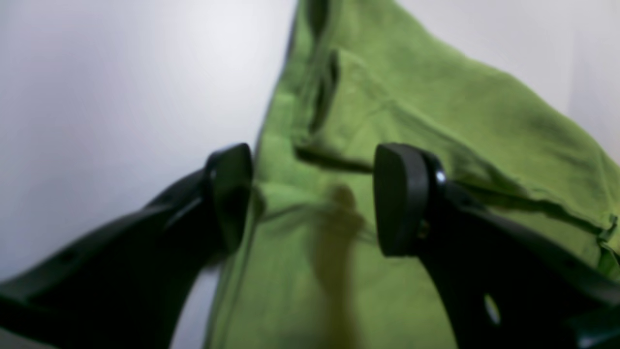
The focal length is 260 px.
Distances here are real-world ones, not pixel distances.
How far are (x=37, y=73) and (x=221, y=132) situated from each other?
65 millimetres

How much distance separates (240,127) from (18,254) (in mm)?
93

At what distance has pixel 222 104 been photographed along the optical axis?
12.0 centimetres

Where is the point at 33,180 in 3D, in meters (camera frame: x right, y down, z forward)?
(-0.101, 0.001, 0.092)

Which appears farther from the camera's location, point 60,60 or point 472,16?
point 472,16

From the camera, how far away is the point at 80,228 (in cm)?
10.0

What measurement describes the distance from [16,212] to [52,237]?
1.4cm

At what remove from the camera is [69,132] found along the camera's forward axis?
95 mm

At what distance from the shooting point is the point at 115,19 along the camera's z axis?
100mm

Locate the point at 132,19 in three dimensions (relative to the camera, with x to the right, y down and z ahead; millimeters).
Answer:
(-72, -62, 103)

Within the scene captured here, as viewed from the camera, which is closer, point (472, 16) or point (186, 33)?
point (186, 33)

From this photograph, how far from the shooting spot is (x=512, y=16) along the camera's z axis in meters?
0.196

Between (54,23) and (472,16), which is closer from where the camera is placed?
(54,23)

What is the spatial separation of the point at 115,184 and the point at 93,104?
0.101 feet

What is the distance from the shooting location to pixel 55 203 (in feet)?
0.314

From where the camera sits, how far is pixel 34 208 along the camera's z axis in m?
0.093

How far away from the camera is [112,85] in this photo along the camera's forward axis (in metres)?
0.100

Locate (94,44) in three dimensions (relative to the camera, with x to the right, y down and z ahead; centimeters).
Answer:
(-8.3, -5.0, 9.8)

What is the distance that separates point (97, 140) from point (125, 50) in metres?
0.037

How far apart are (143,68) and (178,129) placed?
0.027m

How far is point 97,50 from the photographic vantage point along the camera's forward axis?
0.098 metres
